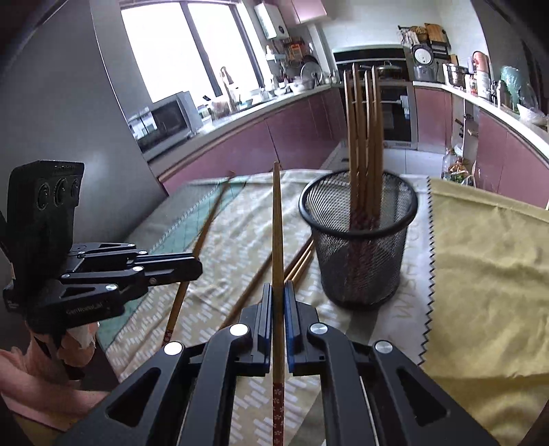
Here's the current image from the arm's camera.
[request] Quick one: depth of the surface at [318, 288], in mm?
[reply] 206 mm
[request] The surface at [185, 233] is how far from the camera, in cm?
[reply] 36.3 cm
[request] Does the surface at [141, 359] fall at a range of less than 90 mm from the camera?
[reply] nope
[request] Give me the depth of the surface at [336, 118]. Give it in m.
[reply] 2.028 m
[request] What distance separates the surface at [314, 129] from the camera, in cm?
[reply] 163.7 cm
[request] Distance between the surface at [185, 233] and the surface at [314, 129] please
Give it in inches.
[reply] 65.2 in
